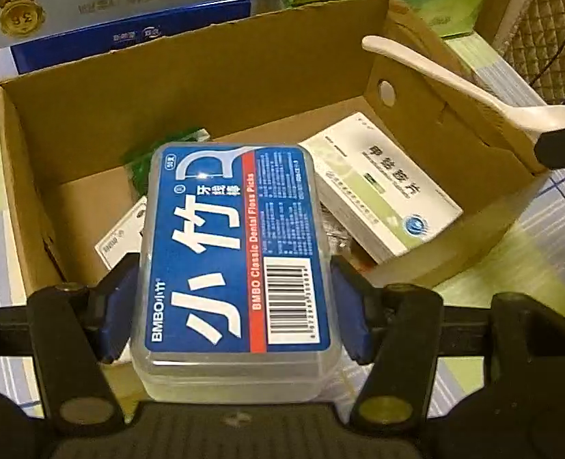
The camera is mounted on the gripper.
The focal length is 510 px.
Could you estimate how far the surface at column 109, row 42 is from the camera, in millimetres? ~414 mm
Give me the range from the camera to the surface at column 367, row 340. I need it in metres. ~0.109 m
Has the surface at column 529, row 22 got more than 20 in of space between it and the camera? yes
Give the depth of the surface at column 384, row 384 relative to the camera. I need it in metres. ~0.073 m
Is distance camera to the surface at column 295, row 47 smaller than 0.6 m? yes
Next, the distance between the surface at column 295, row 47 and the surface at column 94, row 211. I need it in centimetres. ~21.6 cm
